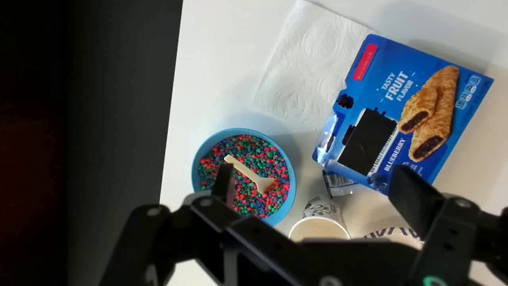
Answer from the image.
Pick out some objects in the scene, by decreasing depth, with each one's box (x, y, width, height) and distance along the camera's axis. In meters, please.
1. wooden spoon: [224, 155, 51, 39]; 0.482 m
2. white paper towel: [253, 0, 121, 130]; 0.456 m
3. blue snack box: [313, 35, 180, 160]; 0.429 m
4. white paper cup: [289, 195, 61, 47]; 0.404 m

